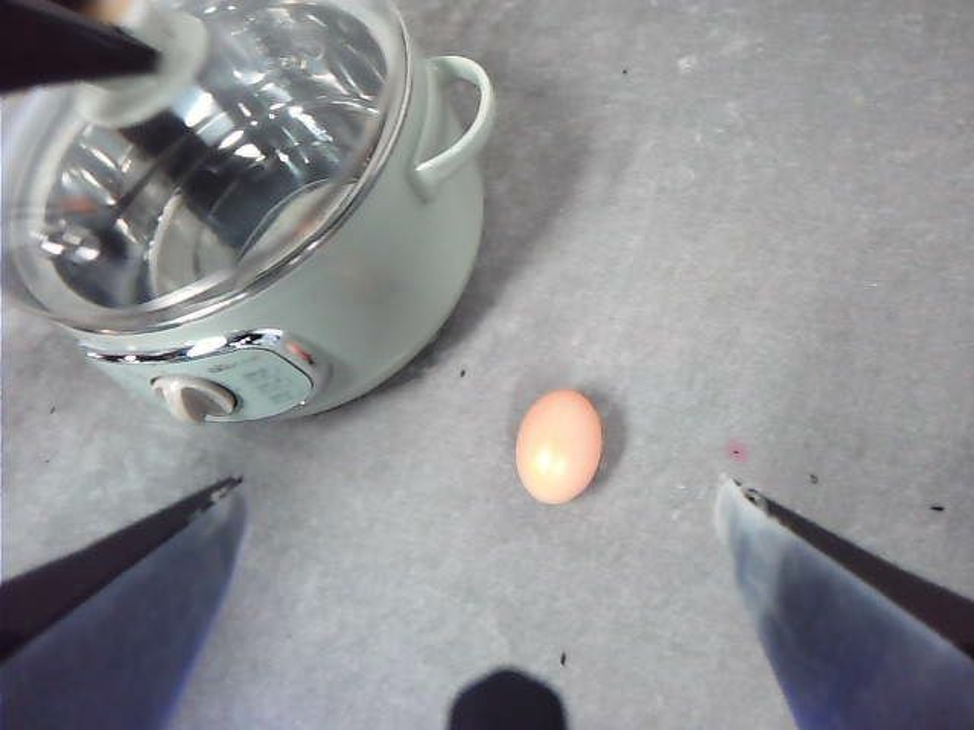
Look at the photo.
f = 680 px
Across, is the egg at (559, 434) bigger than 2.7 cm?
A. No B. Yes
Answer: B. Yes
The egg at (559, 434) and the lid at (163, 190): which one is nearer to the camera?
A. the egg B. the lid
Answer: A. the egg
